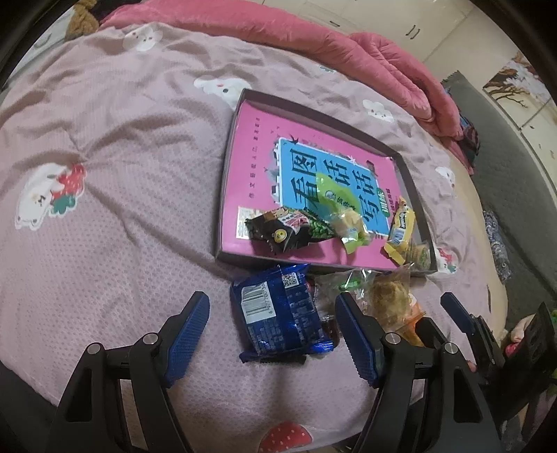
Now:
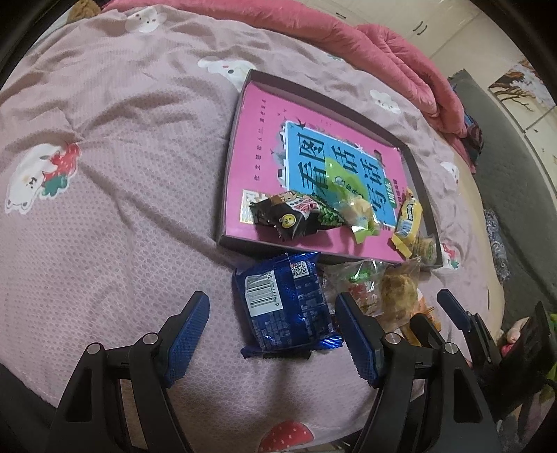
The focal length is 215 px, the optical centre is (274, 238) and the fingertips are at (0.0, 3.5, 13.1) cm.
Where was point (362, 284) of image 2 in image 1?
[352, 292]
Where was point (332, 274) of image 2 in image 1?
[324, 283]
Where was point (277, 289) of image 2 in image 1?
[270, 299]
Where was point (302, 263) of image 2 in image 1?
[293, 274]
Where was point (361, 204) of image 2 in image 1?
[351, 216]
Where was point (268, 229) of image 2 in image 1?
[262, 244]
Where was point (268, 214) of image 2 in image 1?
[262, 230]
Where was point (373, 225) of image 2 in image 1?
[363, 236]
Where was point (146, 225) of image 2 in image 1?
[150, 242]
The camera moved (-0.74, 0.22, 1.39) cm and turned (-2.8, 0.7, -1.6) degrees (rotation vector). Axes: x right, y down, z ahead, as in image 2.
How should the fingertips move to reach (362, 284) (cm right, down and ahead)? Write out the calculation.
Match in image 1: (352, 292)
Lens distortion: too large to triangulate
Estimated depth ~ 15.8 cm
Right of the camera ~ 7.0 cm
Down from the camera ~ 3.6 cm
Offset = (right, down, depth) - fingertips = (7.0, 3.6, 15.8) - (0.0, 3.5, 13.1) = (7.0, 0.1, 2.7) cm
Between the fingers? no
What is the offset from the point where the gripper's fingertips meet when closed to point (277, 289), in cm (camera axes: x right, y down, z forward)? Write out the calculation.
Match in image 1: (270, 299)
Lens distortion: small
Without the rotation = (270, 299) rotated by (2.8, -0.7, 1.6) degrees = (266, 288)
Parallax in x = 266 - 277 = -11 px
Pixels from centre = 266 - 274 = -8 px
Depth = (focal length * move right - pixels from centre * move ahead) / parallax = (215 * (-0.74) - (-8) * 1.39) / (-11) = (-159.1 - (-11.12)) / (-11) = -147.98 / (-11) = 13.5 cm
Right of the camera = (x - centre x) * depth / focal length = (277 - 274) * 13.5 / 215 = 0.2 cm
Down from the camera = (y - centre y) * depth / focal length = (289 - 238) * 13.5 / 215 = 3.2 cm
Offset = (right, down, depth) - fingertips = (0.2, 3.2, 13.5) - (0.0, 3.5, 13.1) = (0.2, -0.3, 0.4) cm
Between the fingers? yes
